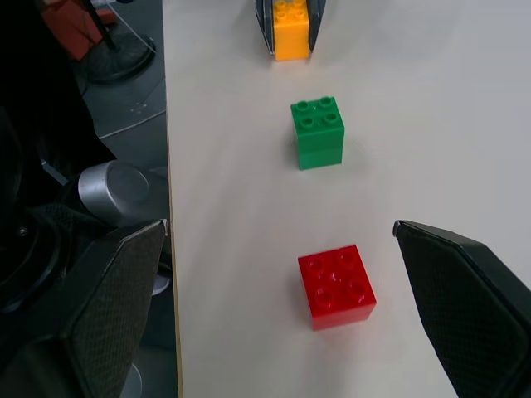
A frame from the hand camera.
The green cube at (319,128) is approximately 0.030 m in width.
From the viewpoint of this photo, the green cube at (319,128) is 0.207 m away.
The longest side of the green cube at (319,128) is approximately 0.044 m.
